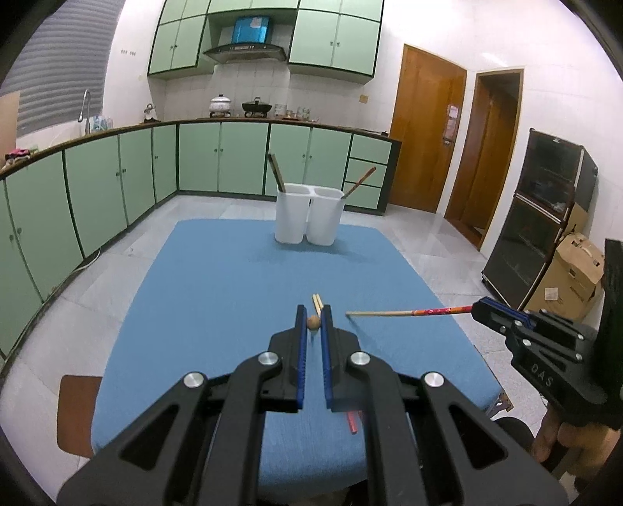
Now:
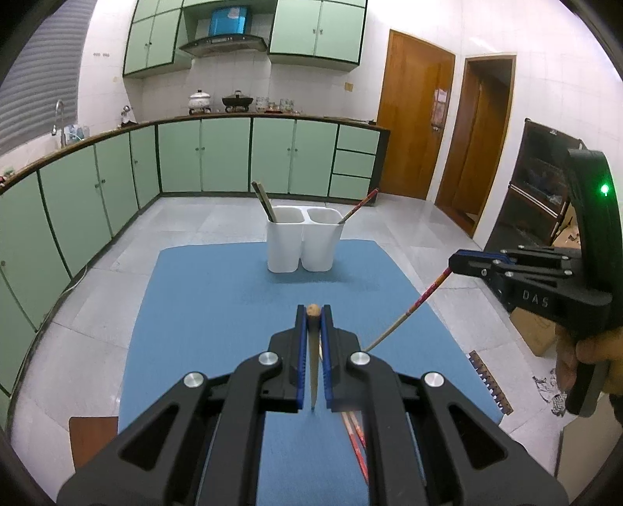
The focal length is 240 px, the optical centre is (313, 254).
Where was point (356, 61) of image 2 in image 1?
[371, 74]
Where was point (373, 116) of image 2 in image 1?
[386, 128]
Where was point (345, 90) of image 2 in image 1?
[360, 102]
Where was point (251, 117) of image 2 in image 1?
[269, 123]
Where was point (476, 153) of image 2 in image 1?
[486, 167]
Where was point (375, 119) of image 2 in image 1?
[387, 131]
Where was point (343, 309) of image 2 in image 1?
[341, 274]
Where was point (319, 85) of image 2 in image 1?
[335, 96]
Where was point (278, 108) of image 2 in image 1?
[296, 116]
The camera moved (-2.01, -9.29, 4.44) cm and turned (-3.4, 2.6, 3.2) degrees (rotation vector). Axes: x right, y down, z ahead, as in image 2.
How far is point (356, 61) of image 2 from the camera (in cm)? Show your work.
In image 1: (371, 74)
Lens distortion: too large to triangulate
Estimated depth ≈ 155.9 cm
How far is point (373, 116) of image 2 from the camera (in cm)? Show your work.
In image 1: (386, 128)
Lens distortion: too large to triangulate
Estimated depth ≈ 226.9 cm
